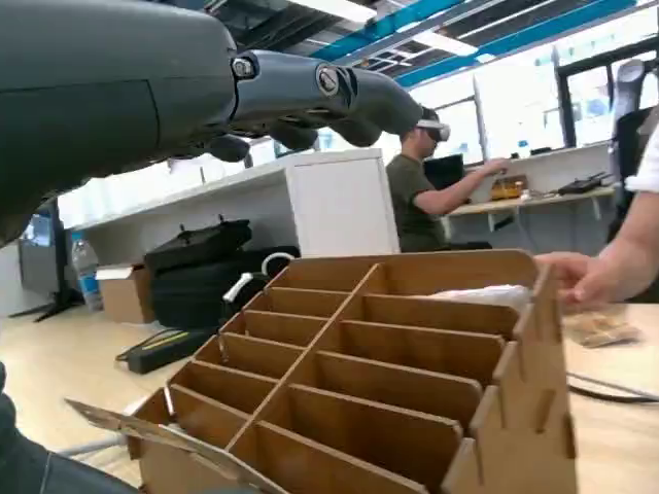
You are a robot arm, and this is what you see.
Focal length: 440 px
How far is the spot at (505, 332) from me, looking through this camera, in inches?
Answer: 8.0
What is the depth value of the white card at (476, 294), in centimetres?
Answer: 22.9
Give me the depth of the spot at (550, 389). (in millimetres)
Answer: 214
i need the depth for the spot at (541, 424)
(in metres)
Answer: 0.203
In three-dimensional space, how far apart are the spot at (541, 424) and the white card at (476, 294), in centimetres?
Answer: 6.5
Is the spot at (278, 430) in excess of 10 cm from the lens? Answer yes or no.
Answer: Yes.
